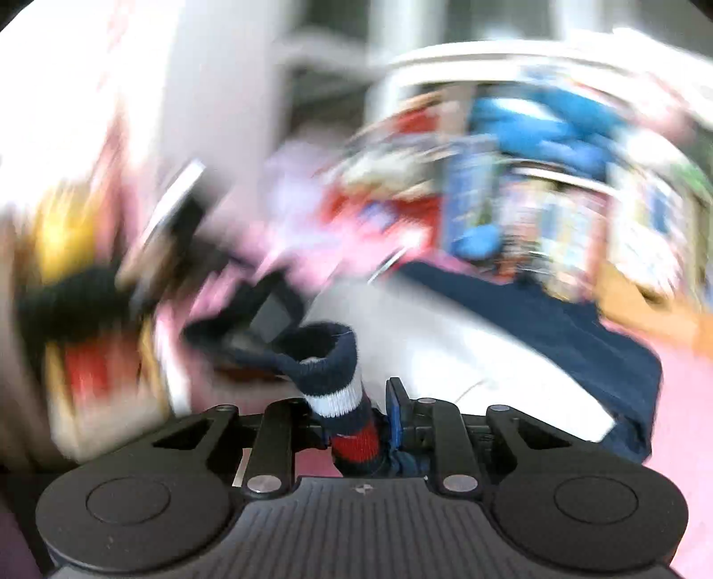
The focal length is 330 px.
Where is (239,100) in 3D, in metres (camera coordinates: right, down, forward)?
(-0.289, -0.479, 0.633)

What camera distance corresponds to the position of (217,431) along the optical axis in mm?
73

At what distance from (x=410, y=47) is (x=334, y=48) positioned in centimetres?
27.5

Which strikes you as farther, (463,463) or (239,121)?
(239,121)

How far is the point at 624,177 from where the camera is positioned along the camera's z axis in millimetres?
463

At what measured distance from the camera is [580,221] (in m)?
0.53

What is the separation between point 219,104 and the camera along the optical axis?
0.60m

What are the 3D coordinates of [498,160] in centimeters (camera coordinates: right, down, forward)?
(27.5, -30.0, 60.2)

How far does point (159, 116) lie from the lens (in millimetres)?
522

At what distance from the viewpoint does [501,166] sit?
60.4cm

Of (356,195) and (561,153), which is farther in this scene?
(356,195)

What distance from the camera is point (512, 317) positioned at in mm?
399

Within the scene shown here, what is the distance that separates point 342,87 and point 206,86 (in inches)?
16.83

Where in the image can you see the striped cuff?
(342, 401)

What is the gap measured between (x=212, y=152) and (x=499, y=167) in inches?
24.58

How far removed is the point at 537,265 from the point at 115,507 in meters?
0.70

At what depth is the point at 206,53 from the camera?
52.0cm

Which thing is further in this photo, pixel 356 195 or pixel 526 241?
pixel 356 195
